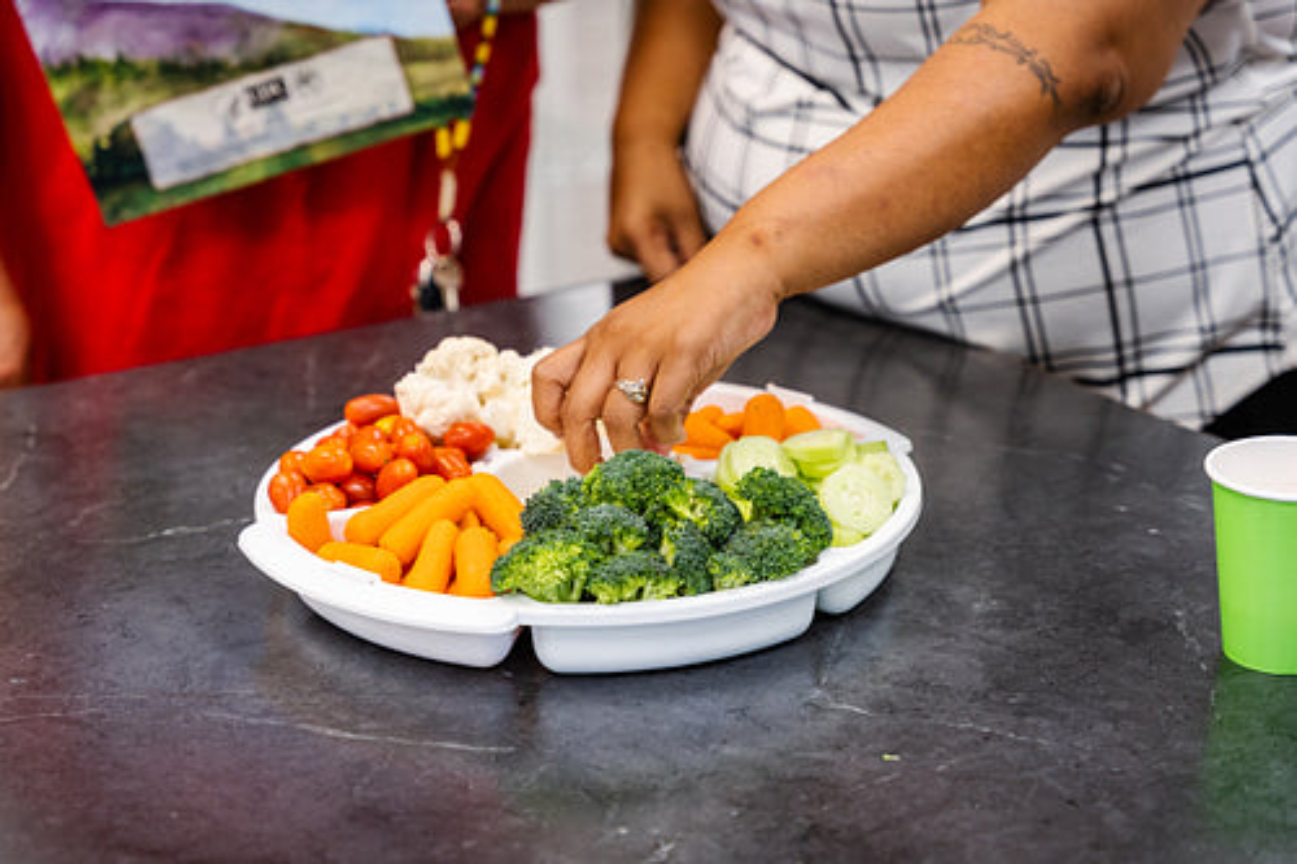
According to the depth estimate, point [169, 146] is 150 cm from the camera.
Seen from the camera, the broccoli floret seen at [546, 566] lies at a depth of 105 cm.
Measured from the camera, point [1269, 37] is 141 cm away.
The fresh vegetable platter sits 105 cm from the camera.
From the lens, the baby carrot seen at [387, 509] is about 113 cm away.
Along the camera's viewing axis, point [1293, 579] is 104 cm out.
